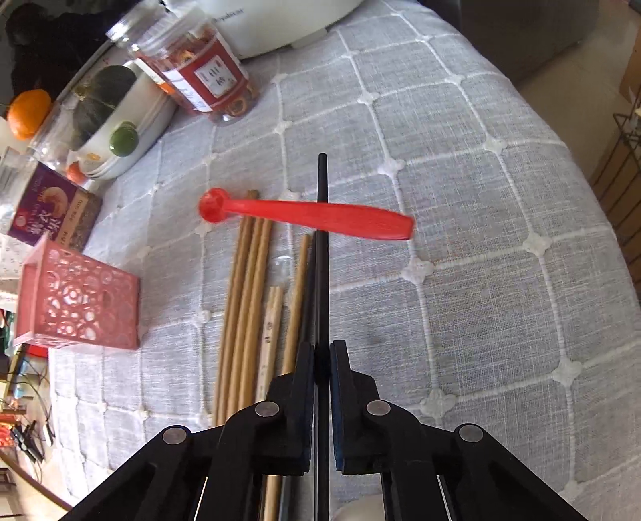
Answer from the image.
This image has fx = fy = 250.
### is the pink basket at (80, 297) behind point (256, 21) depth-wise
no

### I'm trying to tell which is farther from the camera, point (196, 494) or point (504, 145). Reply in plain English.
Point (504, 145).

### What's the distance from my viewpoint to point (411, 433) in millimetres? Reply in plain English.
Depth: 66 millimetres.

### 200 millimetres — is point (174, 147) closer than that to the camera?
no

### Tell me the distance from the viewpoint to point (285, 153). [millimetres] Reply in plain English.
It's 210 millimetres away.

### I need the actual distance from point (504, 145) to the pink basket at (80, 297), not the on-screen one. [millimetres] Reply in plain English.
About 315 millimetres.

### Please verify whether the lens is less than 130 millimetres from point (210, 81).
no

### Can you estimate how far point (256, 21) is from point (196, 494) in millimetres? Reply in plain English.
The distance is about 342 millimetres.

